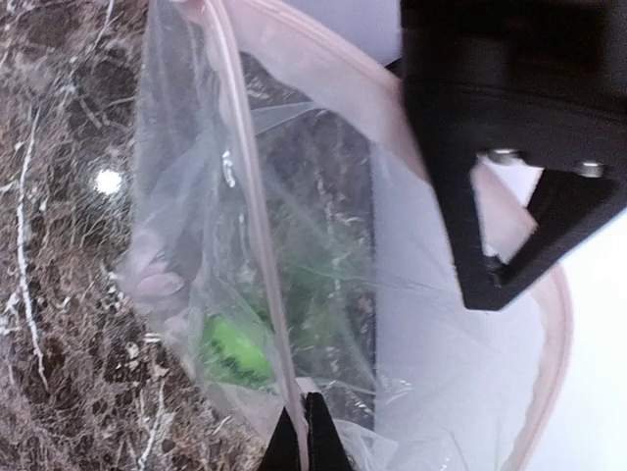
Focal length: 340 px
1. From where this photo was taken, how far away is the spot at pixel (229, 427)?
13 inches or so.
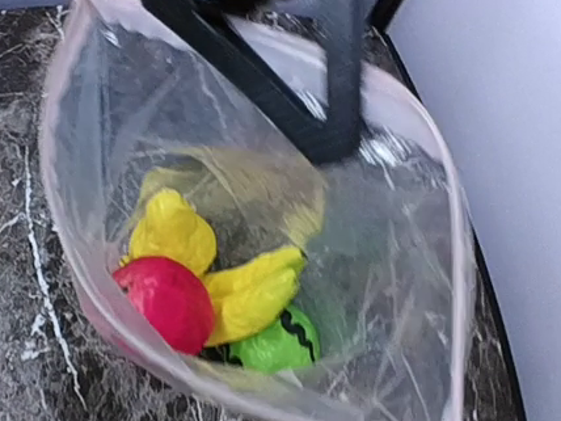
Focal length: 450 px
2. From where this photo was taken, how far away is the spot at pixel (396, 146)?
5 inches or so.
